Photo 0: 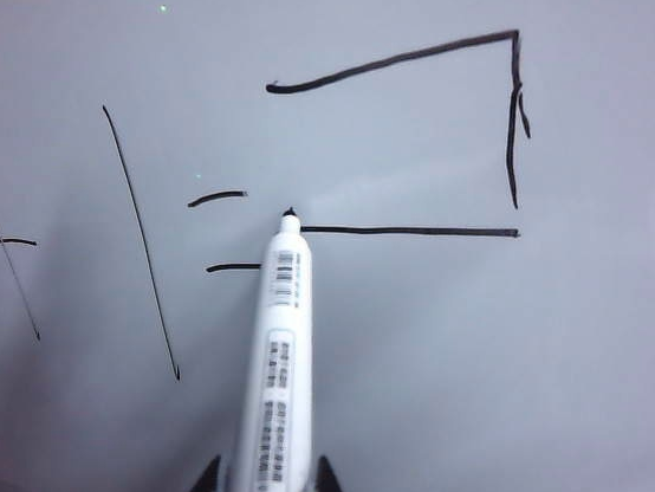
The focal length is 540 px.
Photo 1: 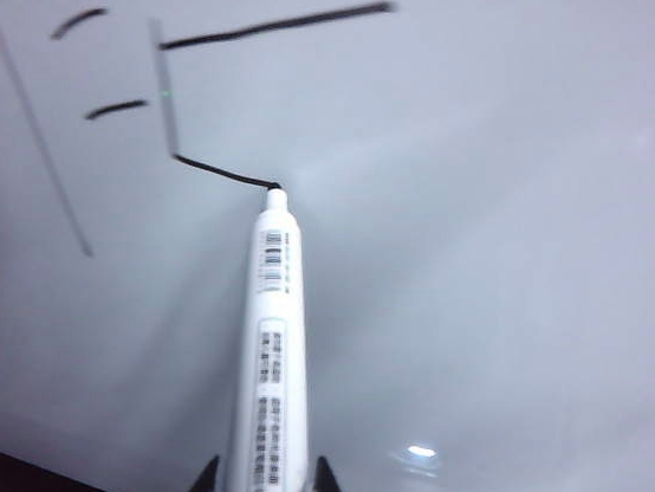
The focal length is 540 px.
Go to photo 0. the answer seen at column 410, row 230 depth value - 16.4 cm.
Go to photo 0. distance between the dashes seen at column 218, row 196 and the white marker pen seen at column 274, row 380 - 9.7 cm.
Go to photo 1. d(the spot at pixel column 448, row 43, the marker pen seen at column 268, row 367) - 8.2 cm.
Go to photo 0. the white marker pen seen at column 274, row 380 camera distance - 11.2 cm.
